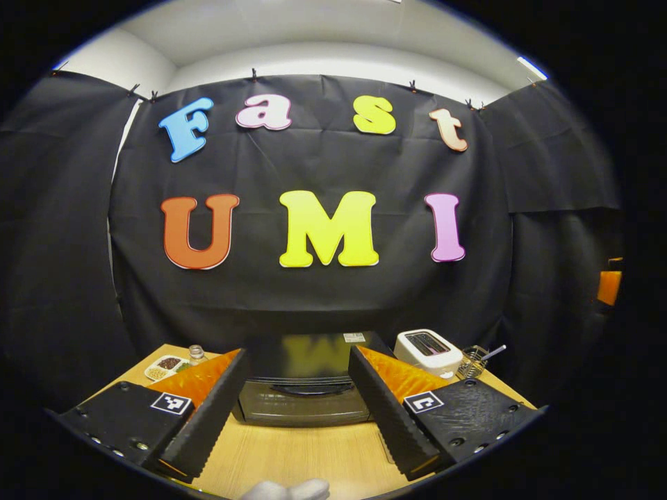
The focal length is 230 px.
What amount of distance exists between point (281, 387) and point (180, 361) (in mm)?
439

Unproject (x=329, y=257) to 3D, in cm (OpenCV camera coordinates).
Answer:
(-1.2, 2.7, 73.7)

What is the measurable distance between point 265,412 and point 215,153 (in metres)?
0.881

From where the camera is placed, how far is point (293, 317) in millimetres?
697

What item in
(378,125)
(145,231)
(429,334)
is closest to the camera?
(429,334)

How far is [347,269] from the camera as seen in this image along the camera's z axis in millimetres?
736

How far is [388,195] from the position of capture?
778 mm

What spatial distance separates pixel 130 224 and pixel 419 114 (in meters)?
1.317

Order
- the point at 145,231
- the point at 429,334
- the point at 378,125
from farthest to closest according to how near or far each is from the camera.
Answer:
the point at 378,125 → the point at 145,231 → the point at 429,334

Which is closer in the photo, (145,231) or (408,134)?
(145,231)

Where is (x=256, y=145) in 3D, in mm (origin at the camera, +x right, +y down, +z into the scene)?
(-266, -436, 688)

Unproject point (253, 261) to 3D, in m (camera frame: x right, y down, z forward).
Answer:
(-0.259, 0.042, 0.685)

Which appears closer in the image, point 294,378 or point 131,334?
point 294,378

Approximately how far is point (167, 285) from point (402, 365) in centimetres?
80.8

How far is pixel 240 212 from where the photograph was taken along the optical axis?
0.685 metres

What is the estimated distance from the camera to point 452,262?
2.527 feet

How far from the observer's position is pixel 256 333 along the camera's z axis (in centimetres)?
67.7

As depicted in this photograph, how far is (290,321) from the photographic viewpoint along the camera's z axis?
0.696m

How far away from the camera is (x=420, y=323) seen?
0.761 m

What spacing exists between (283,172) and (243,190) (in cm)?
15.5

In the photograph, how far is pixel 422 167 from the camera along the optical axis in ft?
2.529

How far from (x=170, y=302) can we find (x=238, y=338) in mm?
295

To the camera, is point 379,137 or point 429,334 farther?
point 379,137
